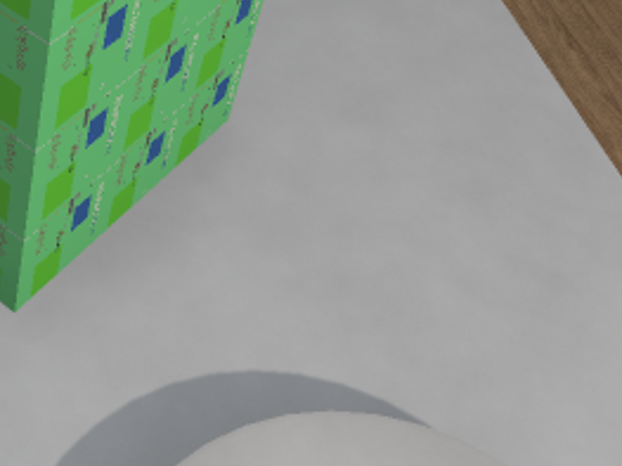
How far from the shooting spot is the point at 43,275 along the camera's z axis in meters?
0.52

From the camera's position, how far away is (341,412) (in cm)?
50.5

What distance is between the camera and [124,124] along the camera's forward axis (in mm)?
494

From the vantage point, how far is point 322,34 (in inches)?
26.94

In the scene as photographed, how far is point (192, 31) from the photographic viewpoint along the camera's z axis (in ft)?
1.65

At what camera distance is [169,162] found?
57.6 centimetres

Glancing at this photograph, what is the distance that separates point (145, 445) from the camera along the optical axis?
0.49 m

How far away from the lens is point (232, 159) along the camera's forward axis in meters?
0.60
